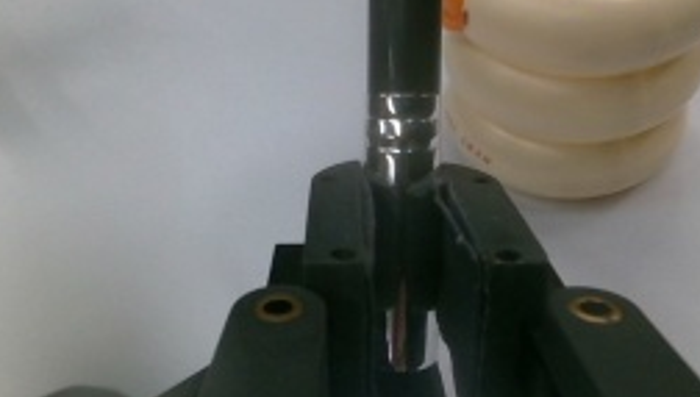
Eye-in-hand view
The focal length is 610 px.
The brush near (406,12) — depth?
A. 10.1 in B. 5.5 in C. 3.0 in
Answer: C.
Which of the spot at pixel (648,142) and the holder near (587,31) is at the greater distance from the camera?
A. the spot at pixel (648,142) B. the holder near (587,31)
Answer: A.
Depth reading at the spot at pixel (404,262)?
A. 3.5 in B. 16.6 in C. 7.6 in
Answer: A.
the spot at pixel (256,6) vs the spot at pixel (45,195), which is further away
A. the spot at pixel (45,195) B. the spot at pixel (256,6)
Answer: B.
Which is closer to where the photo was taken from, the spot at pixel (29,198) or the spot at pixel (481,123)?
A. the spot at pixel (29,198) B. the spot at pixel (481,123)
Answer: B.
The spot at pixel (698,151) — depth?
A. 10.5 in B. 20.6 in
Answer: A.
